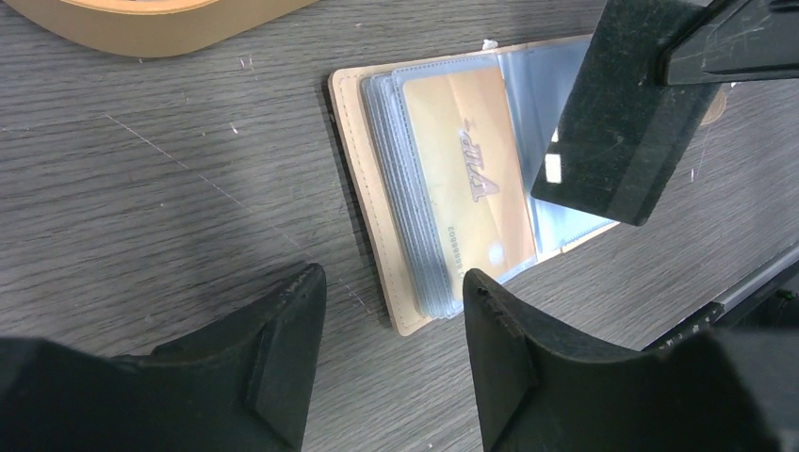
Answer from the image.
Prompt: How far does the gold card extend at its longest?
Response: About 8.5 centimetres.

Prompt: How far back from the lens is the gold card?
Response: About 15.7 centimetres.

